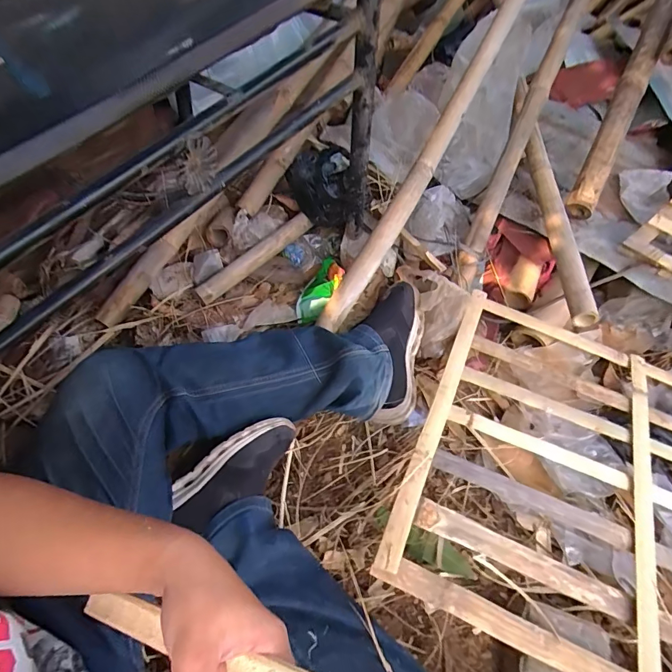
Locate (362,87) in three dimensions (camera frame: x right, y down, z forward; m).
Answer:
(0.041, -0.382, 0.648)

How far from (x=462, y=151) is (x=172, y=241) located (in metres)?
0.71

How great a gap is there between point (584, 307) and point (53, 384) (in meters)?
0.91

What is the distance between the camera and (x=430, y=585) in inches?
19.17

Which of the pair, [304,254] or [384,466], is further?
[304,254]

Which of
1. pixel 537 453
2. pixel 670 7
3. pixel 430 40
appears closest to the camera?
pixel 537 453

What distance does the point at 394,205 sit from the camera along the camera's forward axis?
79.1 centimetres

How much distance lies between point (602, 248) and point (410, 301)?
1.396ft

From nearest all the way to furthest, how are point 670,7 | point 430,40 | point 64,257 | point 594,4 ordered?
point 64,257 < point 670,7 < point 430,40 < point 594,4

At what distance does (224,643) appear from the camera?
27.3 cm

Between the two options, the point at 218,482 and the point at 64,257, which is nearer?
the point at 218,482

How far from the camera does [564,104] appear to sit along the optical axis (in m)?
1.20

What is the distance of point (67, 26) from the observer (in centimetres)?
43.7

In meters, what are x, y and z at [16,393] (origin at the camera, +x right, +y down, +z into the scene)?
(-0.529, 0.095, 0.698)

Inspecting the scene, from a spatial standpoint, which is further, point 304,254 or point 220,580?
point 304,254

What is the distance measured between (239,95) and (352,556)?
0.60 metres

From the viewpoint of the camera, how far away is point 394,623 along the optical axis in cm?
54.6

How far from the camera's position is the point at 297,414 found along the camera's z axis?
0.66 meters

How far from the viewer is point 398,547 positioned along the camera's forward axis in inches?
19.75

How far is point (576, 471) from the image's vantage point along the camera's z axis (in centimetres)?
63.4

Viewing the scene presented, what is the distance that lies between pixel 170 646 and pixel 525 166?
1.09 metres

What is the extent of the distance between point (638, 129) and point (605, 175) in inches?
12.48

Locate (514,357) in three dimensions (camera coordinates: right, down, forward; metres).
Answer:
(0.313, 0.037, 0.739)
